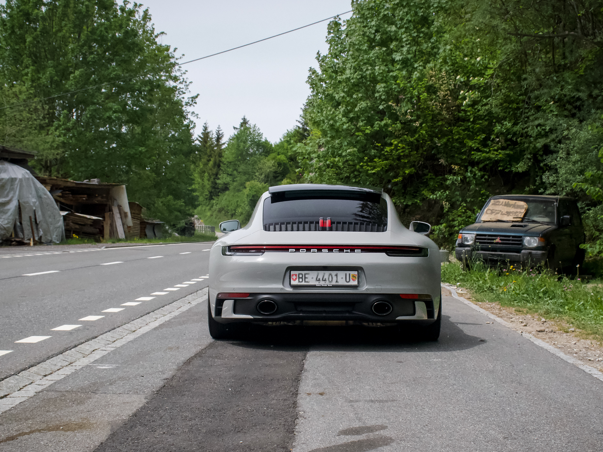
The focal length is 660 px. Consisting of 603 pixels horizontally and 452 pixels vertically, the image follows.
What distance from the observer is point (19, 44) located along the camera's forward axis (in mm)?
45887

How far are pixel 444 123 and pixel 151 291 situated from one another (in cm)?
1492

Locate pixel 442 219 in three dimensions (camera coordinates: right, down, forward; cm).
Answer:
(508, -22, 2380)

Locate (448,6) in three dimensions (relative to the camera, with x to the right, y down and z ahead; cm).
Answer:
(523, -781, 2362)

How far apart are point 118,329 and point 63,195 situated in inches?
1321

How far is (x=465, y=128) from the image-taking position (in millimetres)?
22534

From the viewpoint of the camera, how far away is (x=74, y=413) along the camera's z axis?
390 cm

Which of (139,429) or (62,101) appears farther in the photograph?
(62,101)

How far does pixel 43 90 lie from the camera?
148 ft

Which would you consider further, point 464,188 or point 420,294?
point 464,188

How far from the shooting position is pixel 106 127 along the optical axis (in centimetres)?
4710

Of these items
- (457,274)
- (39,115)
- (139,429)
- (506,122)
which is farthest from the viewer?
(39,115)

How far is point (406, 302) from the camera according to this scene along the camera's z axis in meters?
5.83

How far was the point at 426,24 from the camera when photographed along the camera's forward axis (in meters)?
27.6

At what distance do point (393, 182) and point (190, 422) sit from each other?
21512 mm

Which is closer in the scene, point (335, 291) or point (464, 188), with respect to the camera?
point (335, 291)

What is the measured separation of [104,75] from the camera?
45979 mm

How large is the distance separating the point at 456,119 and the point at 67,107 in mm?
31705

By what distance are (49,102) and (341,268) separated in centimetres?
4422

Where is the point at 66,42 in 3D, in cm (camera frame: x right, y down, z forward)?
(-1602, -1253, 4620)

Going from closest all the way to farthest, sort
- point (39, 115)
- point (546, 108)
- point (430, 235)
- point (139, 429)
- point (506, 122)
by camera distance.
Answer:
point (139, 429), point (546, 108), point (506, 122), point (430, 235), point (39, 115)

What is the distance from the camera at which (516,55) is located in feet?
53.9

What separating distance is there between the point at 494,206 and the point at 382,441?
39.7 ft
